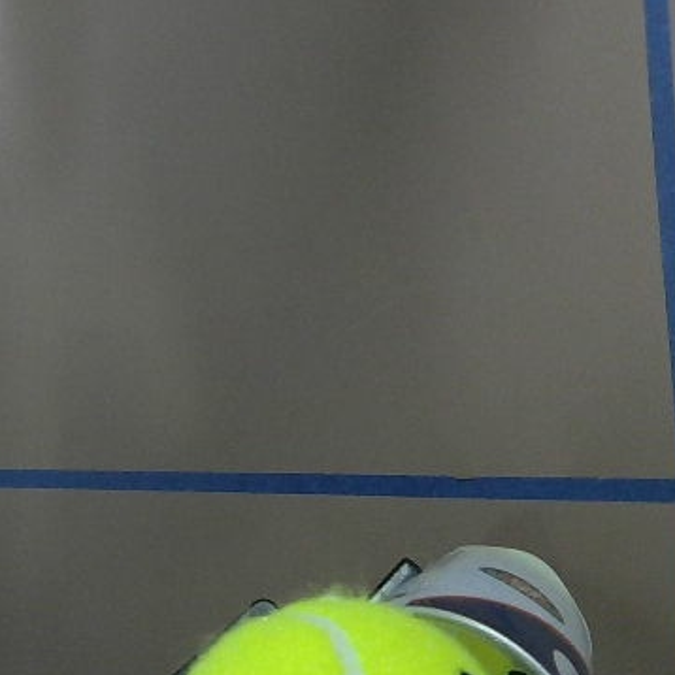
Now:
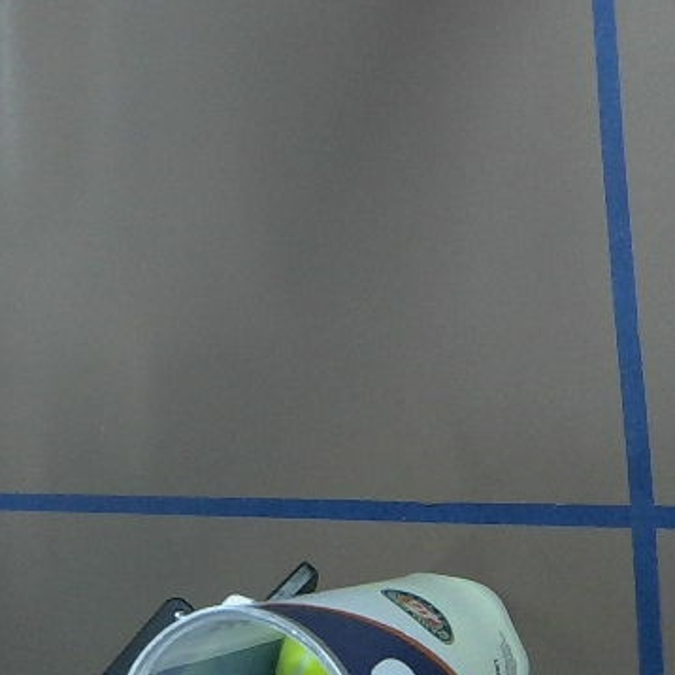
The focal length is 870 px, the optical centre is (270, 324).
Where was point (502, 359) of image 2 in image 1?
[543, 325]
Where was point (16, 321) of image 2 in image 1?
[13, 287]
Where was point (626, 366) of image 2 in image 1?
out of view
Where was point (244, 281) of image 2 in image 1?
[262, 244]
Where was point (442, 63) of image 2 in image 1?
[476, 9]
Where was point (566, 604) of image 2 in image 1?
[612, 582]
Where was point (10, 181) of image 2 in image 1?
[4, 137]
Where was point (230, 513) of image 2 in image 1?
[250, 490]
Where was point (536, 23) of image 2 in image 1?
out of view
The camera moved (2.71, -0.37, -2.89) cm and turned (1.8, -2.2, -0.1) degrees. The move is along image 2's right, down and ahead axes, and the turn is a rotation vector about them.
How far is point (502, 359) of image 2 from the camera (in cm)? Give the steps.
Match in image 1: (543, 325)
Lens distortion: small
Corrected for the turn = (543, 325) rotated by (-1.8, 2.2, 0.1) degrees = (580, 353)
Parallax in x = 580 − 502 = 78 px
Pixels from centre = 580 − 270 = 310 px
Depth = (focal length × move right − pixels from centre × move ahead) / parallax = (870 × 2.71 − 310 × (-2.89)) / 78 = (2357.7 − (-895.9)) / 78 = 3253.6 / 78 = 41.7 cm
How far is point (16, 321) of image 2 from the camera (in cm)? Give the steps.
Match in image 1: (13, 287)
Lens distortion: small
Corrected for the turn = (13, 287) rotated by (-1.8, 2.2, 0.1) degrees = (49, 314)
Parallax in x = 49 − 16 = 33 px
Pixels from centre = 49 − 270 = -221 px
Depth = (focal length × move right − pixels from centre × move ahead) / parallax = (870 × 2.71 − (-221) × (-2.89)) / 33 = (2357.7 − 638.69) / 33 = 1719.01 / 33 = 52.1 cm
